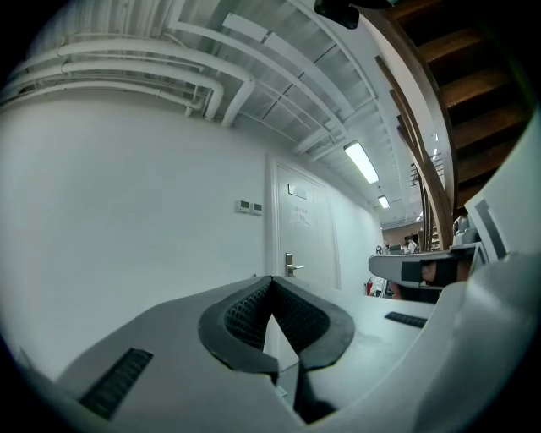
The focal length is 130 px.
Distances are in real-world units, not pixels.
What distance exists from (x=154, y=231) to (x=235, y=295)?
80.9 cm

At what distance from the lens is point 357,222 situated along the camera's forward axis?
2533mm

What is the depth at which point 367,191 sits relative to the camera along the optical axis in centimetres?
314.1

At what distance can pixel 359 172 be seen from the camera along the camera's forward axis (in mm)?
2466

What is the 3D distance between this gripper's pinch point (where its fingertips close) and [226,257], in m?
0.77

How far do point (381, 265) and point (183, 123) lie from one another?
1.37 m

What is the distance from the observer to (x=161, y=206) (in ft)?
2.05

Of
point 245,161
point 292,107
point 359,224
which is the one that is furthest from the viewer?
point 359,224

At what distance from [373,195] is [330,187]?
2545 mm

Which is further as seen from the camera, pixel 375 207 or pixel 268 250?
pixel 375 207

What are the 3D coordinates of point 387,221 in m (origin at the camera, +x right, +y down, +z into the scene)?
(5.096, 0.284, 4.409)

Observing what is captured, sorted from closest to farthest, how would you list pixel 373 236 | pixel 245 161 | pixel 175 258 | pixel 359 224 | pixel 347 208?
pixel 175 258 → pixel 245 161 → pixel 347 208 → pixel 359 224 → pixel 373 236

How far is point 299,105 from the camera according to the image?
1160 mm

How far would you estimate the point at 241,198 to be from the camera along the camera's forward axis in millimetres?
973

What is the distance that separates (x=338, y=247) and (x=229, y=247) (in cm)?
157.6

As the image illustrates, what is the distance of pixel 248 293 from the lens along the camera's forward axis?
3.00 inches

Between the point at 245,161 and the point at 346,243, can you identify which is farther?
the point at 346,243

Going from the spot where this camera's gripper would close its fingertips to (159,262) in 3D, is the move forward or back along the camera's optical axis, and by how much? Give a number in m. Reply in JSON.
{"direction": "forward", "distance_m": 0.440}

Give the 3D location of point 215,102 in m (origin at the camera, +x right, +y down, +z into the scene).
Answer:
(-0.447, -0.930, 0.801)

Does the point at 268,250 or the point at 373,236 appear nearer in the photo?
the point at 268,250

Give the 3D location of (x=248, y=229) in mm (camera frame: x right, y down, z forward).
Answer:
(-166, 106, 940)

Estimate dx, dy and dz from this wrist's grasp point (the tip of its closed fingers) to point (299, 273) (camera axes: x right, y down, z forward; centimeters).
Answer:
(27.3, 50.4, 103.5)

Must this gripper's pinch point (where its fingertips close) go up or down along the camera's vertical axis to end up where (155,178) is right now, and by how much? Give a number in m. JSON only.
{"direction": "up", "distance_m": 0.289}

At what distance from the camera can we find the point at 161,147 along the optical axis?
2.203ft

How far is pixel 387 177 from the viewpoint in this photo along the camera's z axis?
2.40 metres

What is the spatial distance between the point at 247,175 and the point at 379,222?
233.99 inches

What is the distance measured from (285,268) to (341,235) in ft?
4.32
